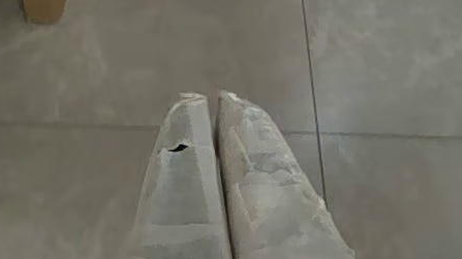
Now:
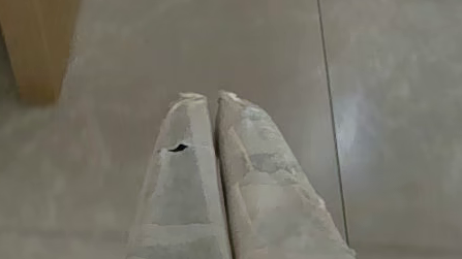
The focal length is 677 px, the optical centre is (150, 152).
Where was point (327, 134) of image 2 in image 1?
[300, 45]
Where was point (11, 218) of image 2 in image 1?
[20, 114]
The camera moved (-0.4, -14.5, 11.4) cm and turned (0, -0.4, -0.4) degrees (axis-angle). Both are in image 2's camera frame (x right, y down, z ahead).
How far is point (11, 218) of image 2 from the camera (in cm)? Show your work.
Match in image 1: (20, 114)
Lens distortion: small
Without the rotation = (20, 114) rotated by (0, 0.4, 0.4) degrees = (25, 113)
Shift in y = 113 - 218 = -105 px
Pixels from centre = 113 - 152 = -39 px
Depth = (focal length * move down - pixels from centre * move ahead) / shift = (677 * (-14.5) - (-39) * 11.4) / (-105) = (-9816.5 - (-444.6)) / (-105) = -9371.9 / (-105) = 89.3 cm
